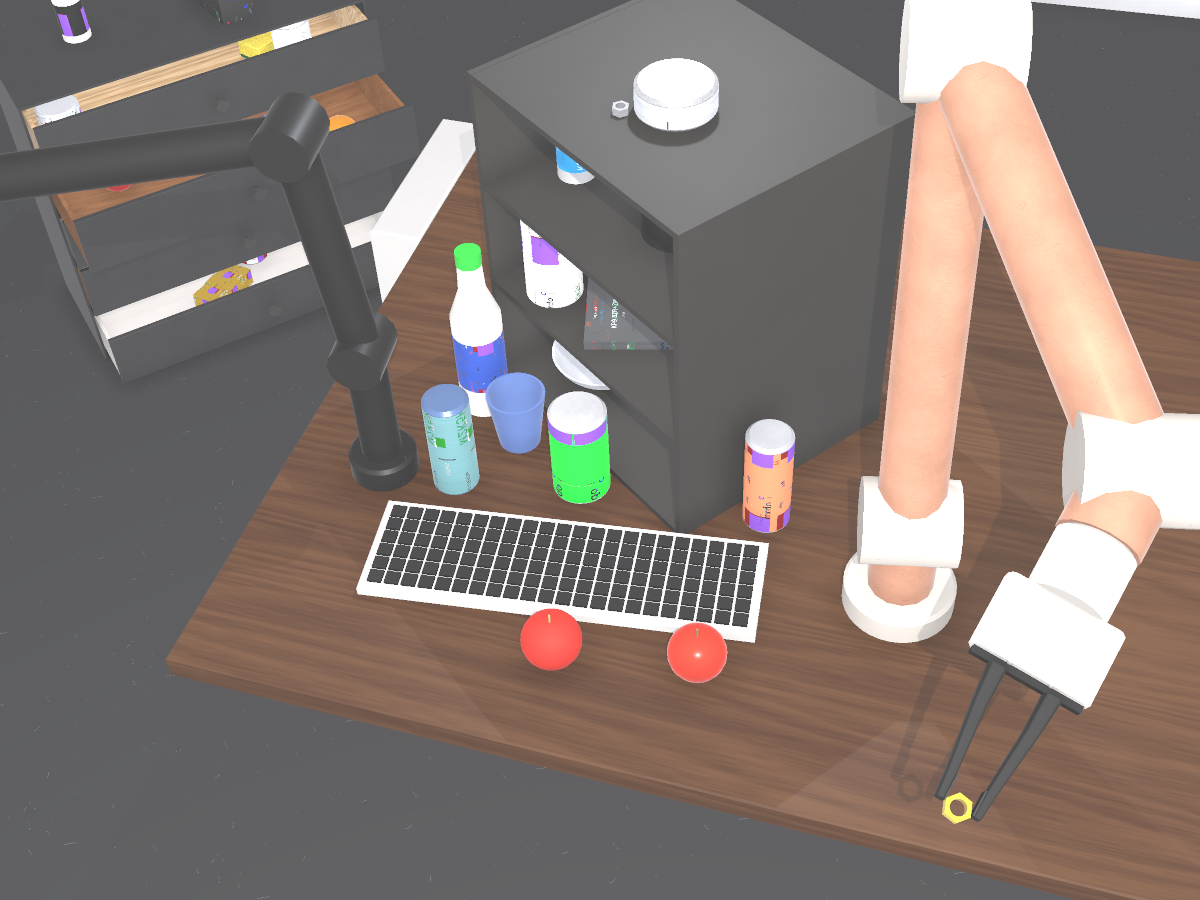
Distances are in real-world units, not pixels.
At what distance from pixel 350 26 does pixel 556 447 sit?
1.671m

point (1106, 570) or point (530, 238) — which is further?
point (530, 238)

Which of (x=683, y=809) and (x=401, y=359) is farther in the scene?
(x=683, y=809)

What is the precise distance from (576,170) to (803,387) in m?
0.345

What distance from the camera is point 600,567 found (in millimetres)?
1741

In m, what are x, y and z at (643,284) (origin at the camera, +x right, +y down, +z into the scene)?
(0.045, -0.170, 1.646)

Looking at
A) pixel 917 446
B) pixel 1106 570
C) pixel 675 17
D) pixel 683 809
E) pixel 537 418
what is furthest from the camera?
pixel 683 809

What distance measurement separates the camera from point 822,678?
164.5 centimetres

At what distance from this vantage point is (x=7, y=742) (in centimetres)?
276.9

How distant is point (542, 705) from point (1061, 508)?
628 mm

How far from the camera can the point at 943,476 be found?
155.5 centimetres

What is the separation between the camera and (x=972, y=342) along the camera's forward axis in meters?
1.987

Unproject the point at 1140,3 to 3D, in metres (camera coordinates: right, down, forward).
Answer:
(1.425, -1.177, 4.219)

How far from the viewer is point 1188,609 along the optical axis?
1.688m

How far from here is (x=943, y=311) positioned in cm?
144.1

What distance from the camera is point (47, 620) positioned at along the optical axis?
2.953 metres

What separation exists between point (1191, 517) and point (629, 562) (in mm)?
674

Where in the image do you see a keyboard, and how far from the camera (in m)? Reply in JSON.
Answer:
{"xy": [566, 569], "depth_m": 1.737}
